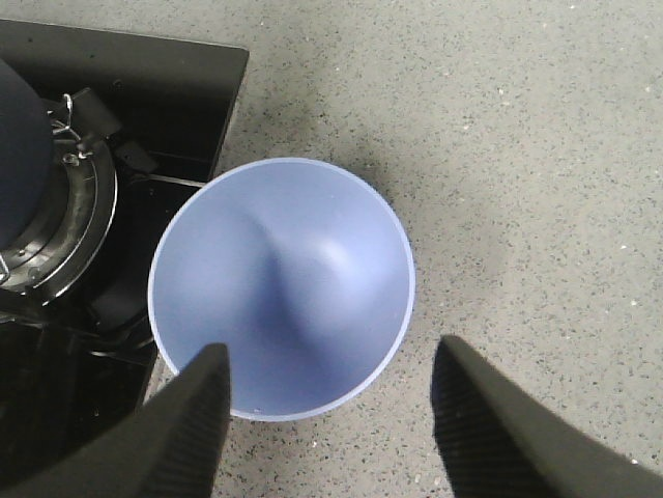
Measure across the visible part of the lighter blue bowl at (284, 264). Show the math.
True size ≈ 14.8 cm
Edge pixels: (178, 211), (388, 362)
Size in pixels = √((388 − 178)² + (362 − 211)²) = 259 px
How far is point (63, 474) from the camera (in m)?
0.066
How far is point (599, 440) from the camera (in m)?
0.306
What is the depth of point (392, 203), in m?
0.367
